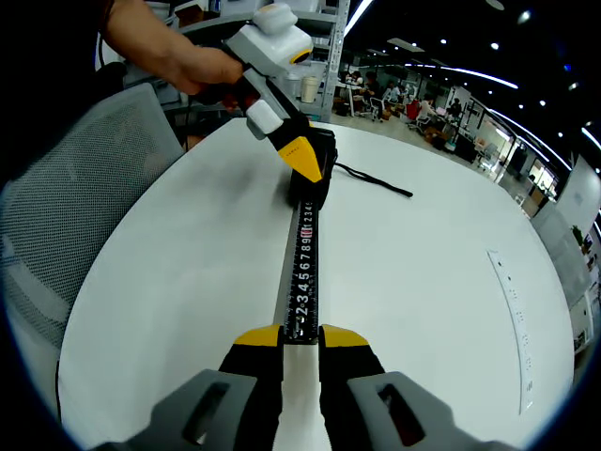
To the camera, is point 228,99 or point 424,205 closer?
point 228,99

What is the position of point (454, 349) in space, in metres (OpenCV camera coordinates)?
(0.154, 0.121, 0.130)

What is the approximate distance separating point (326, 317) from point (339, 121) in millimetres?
3935

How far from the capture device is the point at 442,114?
3447 millimetres

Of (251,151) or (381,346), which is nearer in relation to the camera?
(381,346)

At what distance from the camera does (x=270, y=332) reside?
0.090m

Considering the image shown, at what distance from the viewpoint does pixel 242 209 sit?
0.774 feet

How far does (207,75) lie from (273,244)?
19.7 cm

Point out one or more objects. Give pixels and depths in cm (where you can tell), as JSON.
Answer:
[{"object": "grey mesh chair", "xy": [84, 188]}, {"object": "case", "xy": [322, 147], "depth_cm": 20.4}, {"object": "blade", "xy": [307, 258], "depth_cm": 16.2}]

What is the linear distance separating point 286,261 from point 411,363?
0.506 feet

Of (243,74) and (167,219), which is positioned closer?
(243,74)

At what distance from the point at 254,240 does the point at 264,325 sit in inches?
3.59

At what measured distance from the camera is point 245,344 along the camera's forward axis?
78 mm

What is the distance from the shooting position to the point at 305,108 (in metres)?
0.876

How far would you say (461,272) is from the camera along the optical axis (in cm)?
19.9

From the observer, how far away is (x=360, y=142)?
45.2 cm

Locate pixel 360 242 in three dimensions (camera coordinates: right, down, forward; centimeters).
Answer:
(6.5, 1.4, 21.7)

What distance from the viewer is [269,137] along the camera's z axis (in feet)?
0.588
